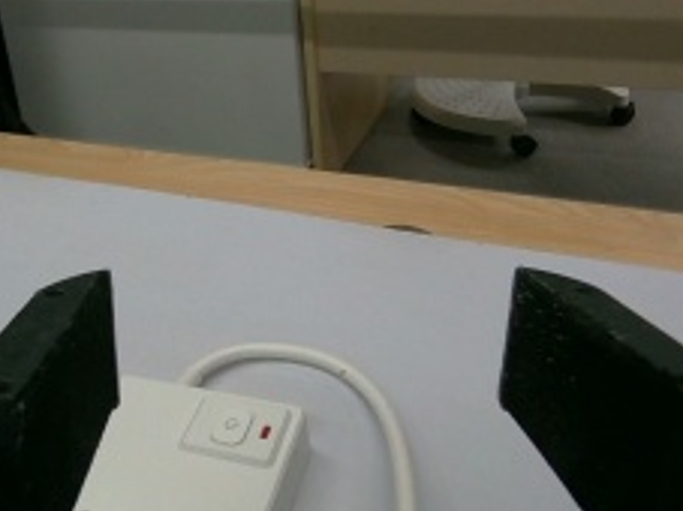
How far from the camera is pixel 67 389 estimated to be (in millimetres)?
78

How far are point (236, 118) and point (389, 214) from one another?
47.13 inches

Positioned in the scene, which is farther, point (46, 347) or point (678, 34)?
point (678, 34)

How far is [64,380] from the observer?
77mm

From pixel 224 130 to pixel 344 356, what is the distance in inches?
53.96

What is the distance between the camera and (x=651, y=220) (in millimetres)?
442

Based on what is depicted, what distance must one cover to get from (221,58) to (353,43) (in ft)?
1.013

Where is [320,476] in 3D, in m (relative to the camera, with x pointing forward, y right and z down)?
(0.263, -0.009, 0.089)

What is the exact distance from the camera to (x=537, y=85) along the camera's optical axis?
198.0cm

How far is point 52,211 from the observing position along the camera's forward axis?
1.469 ft

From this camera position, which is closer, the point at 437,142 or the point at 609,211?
the point at 609,211

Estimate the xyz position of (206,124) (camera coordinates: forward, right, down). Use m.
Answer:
(1.611, -0.340, -0.326)

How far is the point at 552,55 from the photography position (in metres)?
1.356

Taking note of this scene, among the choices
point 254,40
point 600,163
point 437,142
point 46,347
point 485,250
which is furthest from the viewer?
point 437,142

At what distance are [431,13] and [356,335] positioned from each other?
118.2 cm

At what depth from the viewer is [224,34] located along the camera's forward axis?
4.831 feet

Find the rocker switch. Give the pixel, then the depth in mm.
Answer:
[230,434], 247 mm

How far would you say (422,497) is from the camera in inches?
10.02
